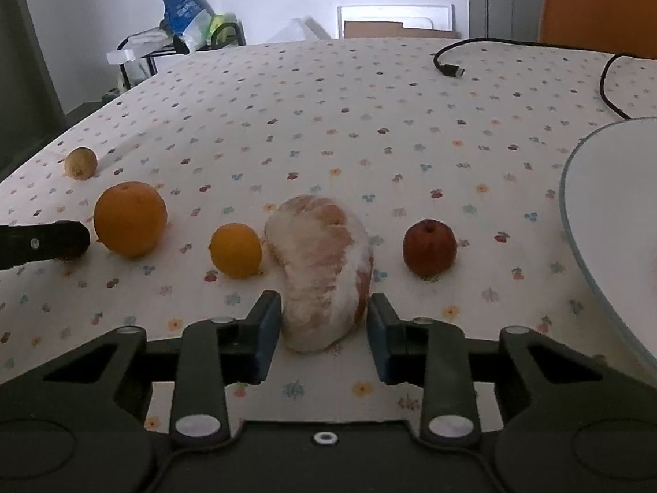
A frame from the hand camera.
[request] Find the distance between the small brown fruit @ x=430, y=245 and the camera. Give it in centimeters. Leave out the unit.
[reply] 17.8
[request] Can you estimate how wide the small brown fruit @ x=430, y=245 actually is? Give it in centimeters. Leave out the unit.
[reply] 2.4
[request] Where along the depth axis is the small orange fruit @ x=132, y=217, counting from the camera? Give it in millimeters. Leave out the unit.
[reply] 207
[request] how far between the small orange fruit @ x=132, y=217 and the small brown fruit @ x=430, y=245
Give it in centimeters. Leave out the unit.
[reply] 14.7
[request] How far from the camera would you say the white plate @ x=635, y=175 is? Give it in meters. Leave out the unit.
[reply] 0.185
